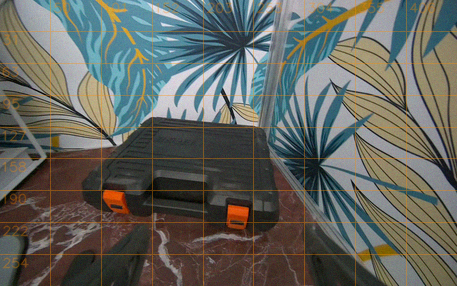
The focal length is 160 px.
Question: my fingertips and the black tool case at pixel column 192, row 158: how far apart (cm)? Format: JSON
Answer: {"result_cm": 26.8}

